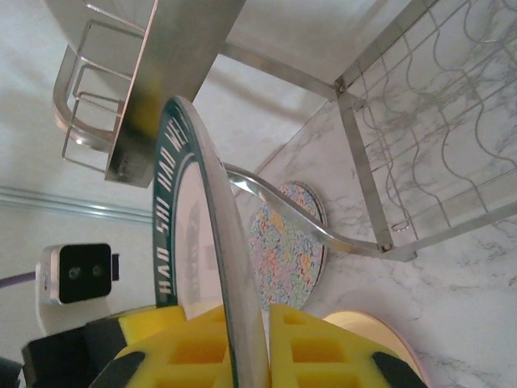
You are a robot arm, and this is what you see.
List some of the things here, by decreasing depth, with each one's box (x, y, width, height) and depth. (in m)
1. colorful speckled round plate: [250, 182, 76, 128]; 0.601 m
2. metal dish rack: [53, 0, 464, 261]; 0.417 m
3. silver black camera: [40, 243, 78, 62]; 0.222 m

